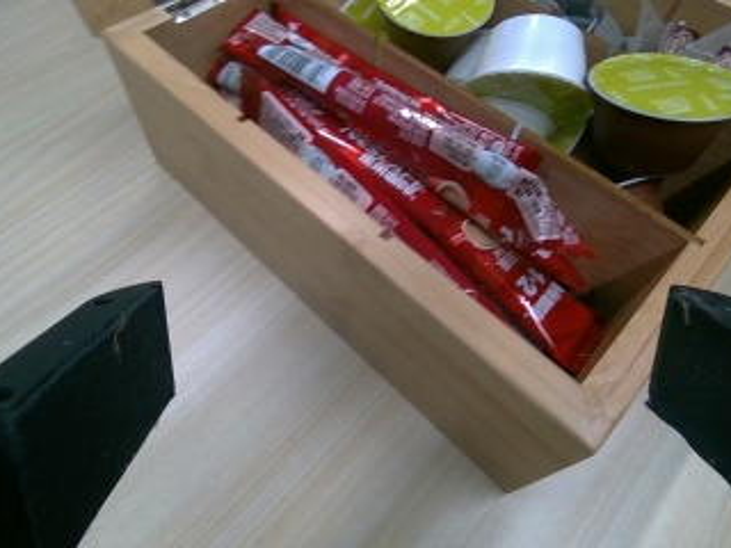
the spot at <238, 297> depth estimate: 0.223m
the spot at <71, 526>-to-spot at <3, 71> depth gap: 0.233m
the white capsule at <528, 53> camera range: 0.185m
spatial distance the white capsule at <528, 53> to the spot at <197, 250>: 0.166m
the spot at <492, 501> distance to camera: 0.183m
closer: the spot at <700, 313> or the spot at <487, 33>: The spot at <700, 313>
